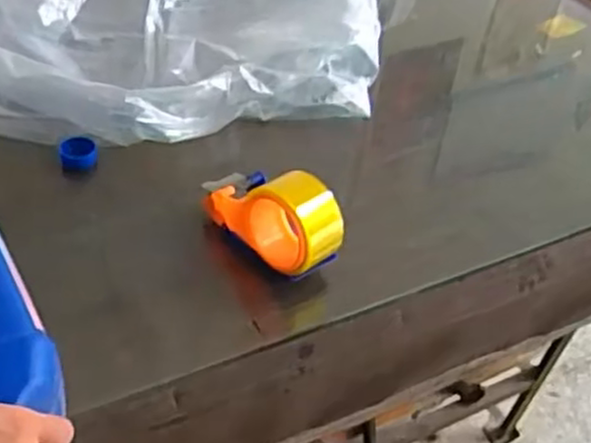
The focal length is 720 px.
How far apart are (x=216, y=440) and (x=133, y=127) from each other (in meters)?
0.36

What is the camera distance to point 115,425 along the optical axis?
0.61 m

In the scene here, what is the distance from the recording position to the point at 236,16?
108.4 cm

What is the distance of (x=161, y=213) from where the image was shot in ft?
2.62

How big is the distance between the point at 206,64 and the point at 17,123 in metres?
0.25

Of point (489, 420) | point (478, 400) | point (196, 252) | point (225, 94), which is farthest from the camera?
point (489, 420)

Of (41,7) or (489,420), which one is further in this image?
(489,420)

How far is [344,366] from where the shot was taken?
0.71m

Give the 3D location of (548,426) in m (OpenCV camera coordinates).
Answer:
(0.571, 0.462, 1.646)

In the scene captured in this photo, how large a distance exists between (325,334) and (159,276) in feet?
0.60

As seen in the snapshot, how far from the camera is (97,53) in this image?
0.99 meters

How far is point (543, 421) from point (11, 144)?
132.2cm

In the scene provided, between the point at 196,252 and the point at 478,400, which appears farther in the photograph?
the point at 478,400

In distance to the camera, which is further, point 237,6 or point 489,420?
point 489,420

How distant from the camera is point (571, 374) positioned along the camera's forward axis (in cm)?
178.4

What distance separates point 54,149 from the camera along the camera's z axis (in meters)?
0.83

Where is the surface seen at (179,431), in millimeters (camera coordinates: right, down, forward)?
(-103, 187, 641)

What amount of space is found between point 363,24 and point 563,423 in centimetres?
110.3

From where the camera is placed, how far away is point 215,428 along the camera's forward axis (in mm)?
677

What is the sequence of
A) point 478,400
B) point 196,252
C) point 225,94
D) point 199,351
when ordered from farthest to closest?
1. point 478,400
2. point 225,94
3. point 196,252
4. point 199,351

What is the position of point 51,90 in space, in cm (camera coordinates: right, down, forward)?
(-28.8, -15.5, 84.3)

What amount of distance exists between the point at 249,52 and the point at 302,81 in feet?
0.27

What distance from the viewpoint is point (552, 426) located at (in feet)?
5.41
